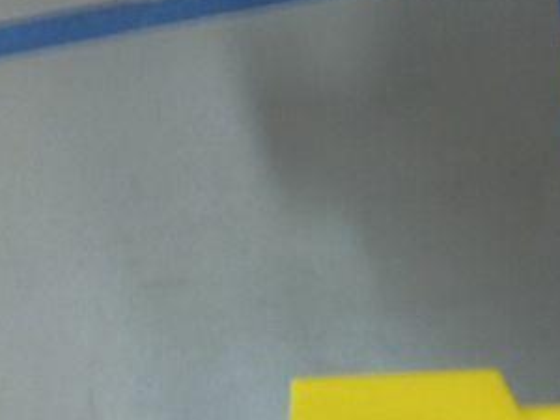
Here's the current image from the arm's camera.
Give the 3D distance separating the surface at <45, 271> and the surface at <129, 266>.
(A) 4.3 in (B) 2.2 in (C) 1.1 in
(C) 1.1 in
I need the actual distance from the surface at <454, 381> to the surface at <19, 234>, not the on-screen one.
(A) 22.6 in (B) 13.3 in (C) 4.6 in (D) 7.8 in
(D) 7.8 in
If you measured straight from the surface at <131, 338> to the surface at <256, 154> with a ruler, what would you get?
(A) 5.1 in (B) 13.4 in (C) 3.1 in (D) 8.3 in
(C) 3.1 in
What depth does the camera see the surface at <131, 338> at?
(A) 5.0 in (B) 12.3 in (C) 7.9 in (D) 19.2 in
(B) 12.3 in
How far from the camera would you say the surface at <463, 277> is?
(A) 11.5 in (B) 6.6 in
(A) 11.5 in
